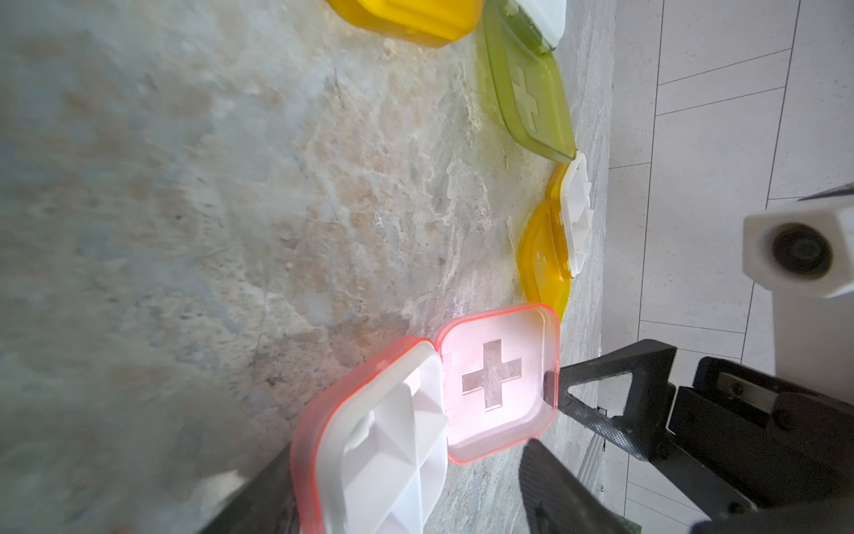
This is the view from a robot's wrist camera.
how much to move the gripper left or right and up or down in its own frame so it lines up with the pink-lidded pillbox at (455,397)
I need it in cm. 2.0 cm to the right / 2.4 cm down
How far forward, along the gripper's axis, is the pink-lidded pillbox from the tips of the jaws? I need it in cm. 4.3 cm
